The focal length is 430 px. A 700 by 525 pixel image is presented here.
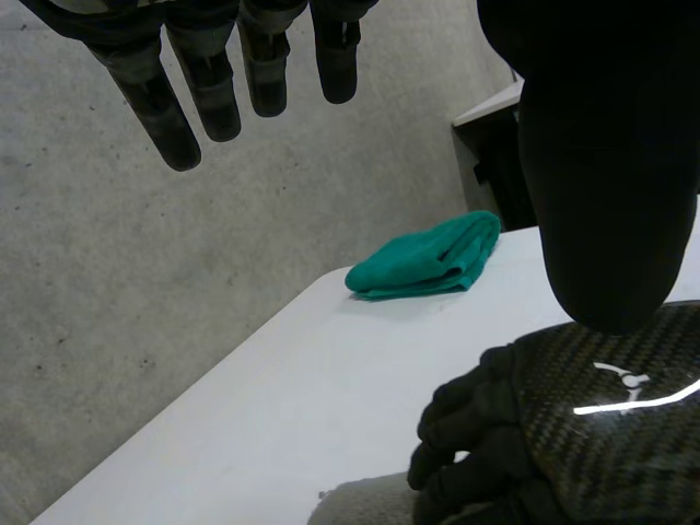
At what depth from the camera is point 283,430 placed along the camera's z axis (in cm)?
45.6

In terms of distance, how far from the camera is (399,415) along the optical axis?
401 millimetres

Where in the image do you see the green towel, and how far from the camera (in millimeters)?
(428, 257), 581 millimeters

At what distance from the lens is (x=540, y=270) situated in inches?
21.55

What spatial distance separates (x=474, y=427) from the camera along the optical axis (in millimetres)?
187

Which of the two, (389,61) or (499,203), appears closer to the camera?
(389,61)

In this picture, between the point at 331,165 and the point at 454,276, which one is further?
the point at 331,165

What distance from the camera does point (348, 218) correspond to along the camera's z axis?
1.08 metres

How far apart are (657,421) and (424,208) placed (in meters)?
1.29

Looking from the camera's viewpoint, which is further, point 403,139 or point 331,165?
point 403,139

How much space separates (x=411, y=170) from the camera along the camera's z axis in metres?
1.37

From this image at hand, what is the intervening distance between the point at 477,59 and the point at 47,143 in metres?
1.93

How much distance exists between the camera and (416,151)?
1.41m

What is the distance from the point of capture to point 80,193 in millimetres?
609

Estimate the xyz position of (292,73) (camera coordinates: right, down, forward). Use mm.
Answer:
(-136, -449, 997)

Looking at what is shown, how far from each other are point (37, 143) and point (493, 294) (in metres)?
0.64

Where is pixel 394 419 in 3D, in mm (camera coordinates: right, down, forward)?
(40, 143, 399)

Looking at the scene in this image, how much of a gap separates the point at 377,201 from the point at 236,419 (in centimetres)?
79.5
